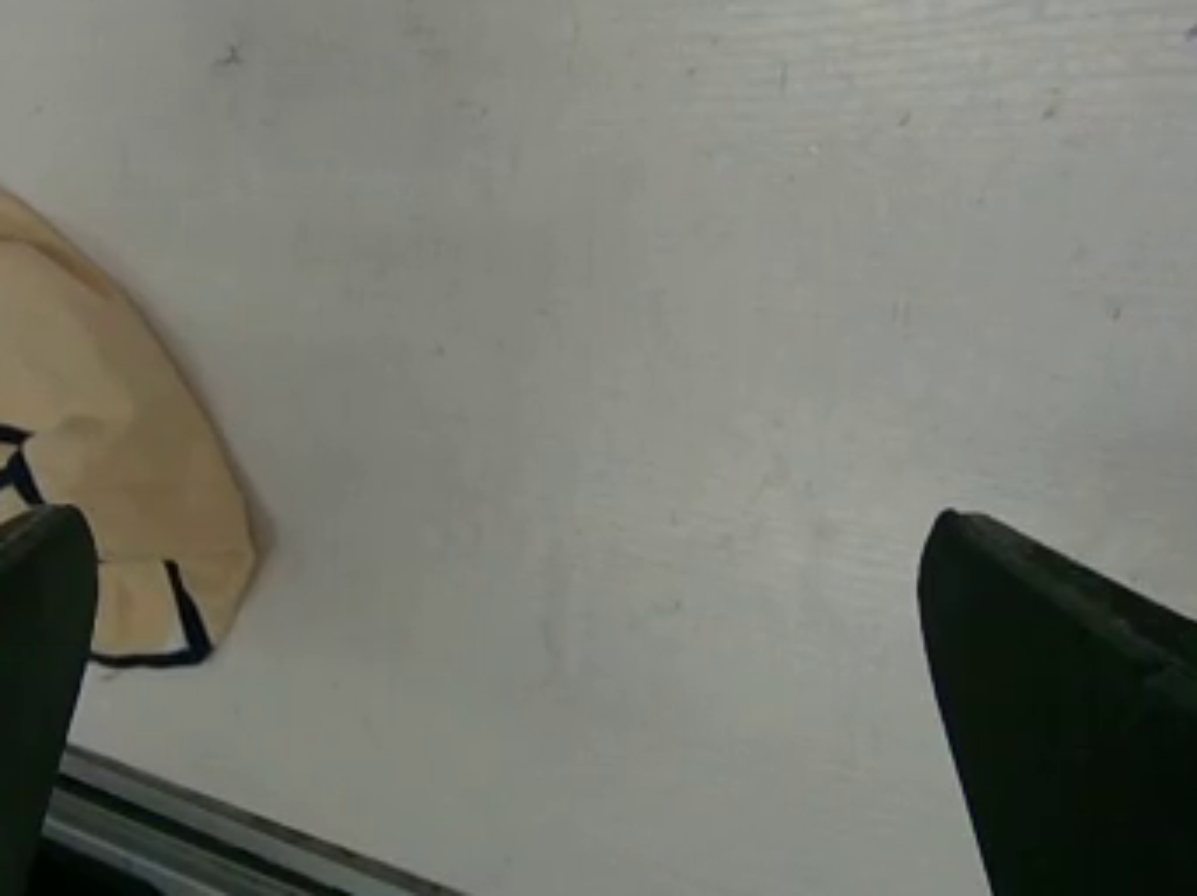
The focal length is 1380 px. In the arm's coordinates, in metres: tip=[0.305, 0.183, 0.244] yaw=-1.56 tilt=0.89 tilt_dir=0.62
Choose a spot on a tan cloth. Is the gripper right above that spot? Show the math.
Tan cloth: at (29, 376)
Spot straight below the gripper: (1041, 274)
Error right in the picture ≈ -0.358 m
Error up in the picture ≈ -0.064 m
Picture right, in the arm's axes = (cos(yaw), sin(yaw)) = (cos(-1.56), sin(-1.56)) = (0.011, -1.000)
Picture up, in the arm's axes = (-sin(yaw), cos(yaw)) = (1.000, 0.011)
Move = error right × picture right + error up × picture up = -0.358 × (0.011, -1.000) + (-0.064) × (1.000, 0.011) = (-0.068, 0.357) m
Goal = tip + move = (0.305, 0.183) + (-0.068, 0.357) = (0.237, 0.540) m
Distance to move = √((-0.068)² + 0.357²) = 0.363 m
Lined up (within 0.02 m)? 0.363 ≥ 0.02, so no
